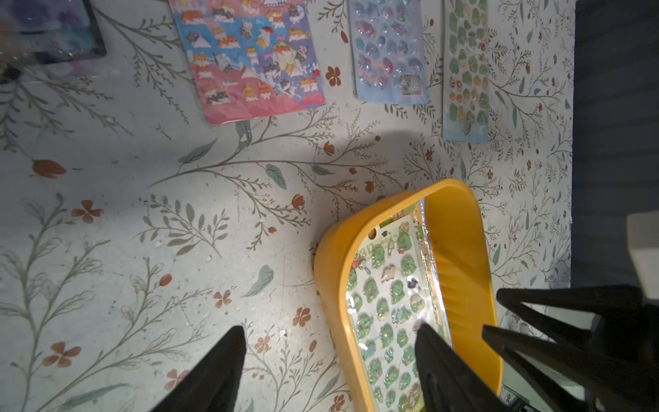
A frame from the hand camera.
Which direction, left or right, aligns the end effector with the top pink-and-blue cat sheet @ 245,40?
Left
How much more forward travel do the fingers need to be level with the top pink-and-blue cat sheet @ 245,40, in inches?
Roughly 5in
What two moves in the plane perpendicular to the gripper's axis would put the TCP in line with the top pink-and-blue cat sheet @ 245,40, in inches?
Left: 2in / up: 4in
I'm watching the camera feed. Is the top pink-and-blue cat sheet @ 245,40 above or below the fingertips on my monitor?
Above
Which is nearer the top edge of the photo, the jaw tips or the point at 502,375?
The jaw tips
